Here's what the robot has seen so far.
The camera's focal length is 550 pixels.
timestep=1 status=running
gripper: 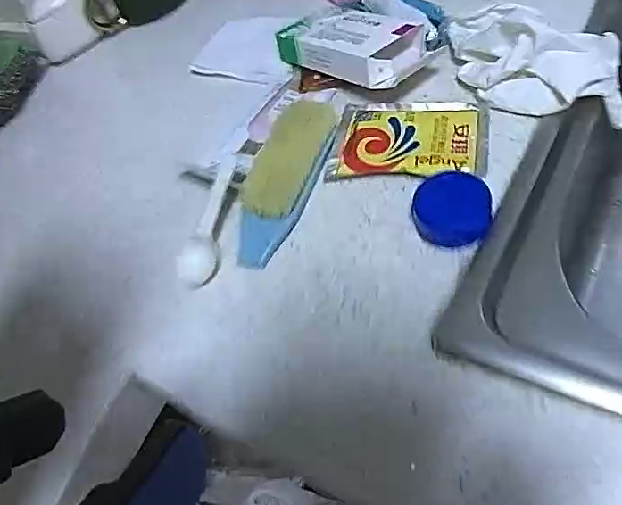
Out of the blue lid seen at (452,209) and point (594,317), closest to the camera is the blue lid seen at (452,209).
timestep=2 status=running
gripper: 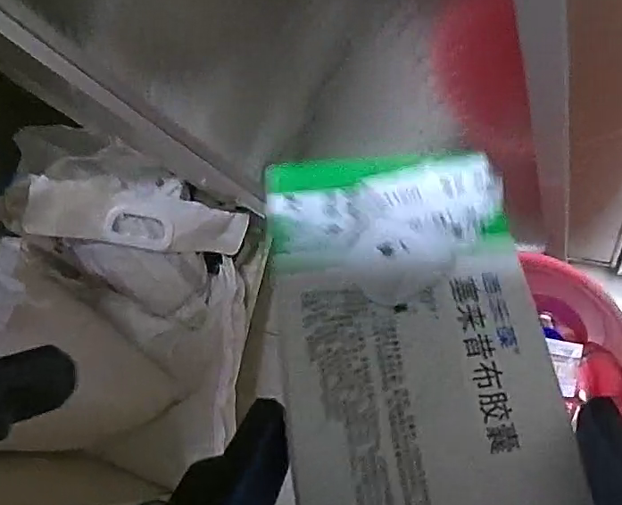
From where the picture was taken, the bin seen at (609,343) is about 13.9 inches away.
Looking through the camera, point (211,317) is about 22.6 inches away.
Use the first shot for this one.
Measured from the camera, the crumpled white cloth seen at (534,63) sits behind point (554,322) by 2.5 inches.
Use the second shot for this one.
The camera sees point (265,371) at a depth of 25.4 inches.
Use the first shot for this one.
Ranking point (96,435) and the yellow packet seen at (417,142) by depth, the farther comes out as the yellow packet seen at (417,142).
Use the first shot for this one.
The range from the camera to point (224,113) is 15.3 inches.
